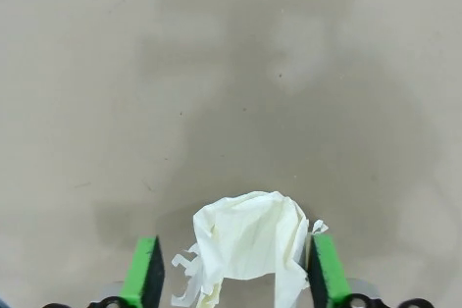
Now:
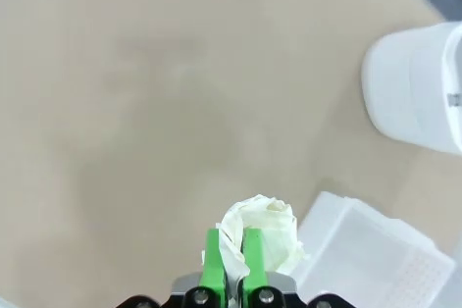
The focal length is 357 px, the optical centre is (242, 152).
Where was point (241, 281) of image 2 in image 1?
moved
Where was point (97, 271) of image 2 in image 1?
out of view
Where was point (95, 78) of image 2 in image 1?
out of view
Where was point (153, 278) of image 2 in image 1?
out of view
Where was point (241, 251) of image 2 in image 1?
moved
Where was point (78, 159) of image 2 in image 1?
[401, 253]
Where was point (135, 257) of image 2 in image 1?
out of view
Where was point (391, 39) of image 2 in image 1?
out of view
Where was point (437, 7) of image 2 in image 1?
out of view
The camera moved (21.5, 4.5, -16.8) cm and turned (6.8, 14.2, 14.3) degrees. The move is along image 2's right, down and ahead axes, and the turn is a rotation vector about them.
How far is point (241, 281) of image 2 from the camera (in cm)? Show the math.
In image 1: it moved, so can't triangulate
Depth by eye ≈ 11.5 cm
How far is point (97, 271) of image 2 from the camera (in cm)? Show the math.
In image 1: out of view, so can't triangulate
Depth by eye ≈ 35.9 cm
